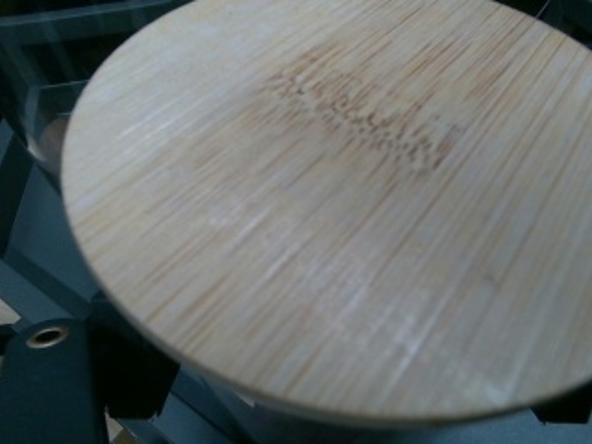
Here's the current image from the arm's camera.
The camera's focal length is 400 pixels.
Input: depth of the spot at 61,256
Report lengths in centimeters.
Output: 17.6 centimeters
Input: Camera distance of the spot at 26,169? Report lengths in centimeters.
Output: 21.0 centimeters
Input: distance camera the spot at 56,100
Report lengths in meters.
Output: 0.117 meters
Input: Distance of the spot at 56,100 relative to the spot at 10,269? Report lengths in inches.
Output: 2.8 inches
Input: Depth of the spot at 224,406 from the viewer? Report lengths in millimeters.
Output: 133 millimeters
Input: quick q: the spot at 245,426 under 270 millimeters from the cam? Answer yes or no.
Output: yes
